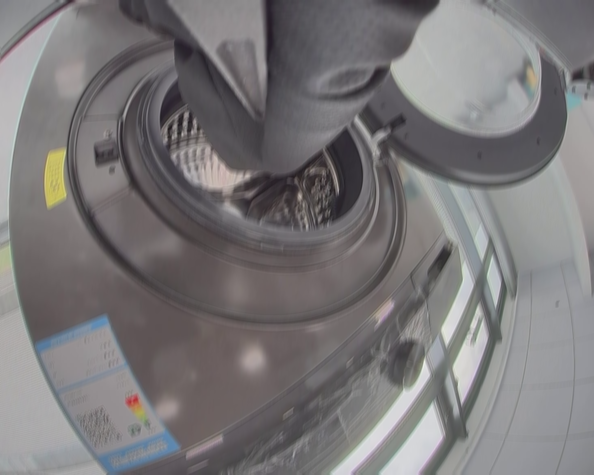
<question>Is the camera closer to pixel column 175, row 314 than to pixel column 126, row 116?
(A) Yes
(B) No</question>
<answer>(A)</answer>
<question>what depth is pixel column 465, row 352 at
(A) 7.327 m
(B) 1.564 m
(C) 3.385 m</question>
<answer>(B)</answer>
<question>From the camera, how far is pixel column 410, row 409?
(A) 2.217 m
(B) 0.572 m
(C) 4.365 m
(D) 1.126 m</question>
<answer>(D)</answer>
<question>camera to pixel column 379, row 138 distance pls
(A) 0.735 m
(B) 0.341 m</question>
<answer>(B)</answer>
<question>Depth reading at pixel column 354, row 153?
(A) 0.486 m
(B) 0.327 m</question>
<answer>(B)</answer>
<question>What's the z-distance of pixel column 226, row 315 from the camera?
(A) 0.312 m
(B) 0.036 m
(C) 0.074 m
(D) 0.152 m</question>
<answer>(D)</answer>
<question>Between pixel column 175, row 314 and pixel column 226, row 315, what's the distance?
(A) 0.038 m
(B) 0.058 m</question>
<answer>(A)</answer>
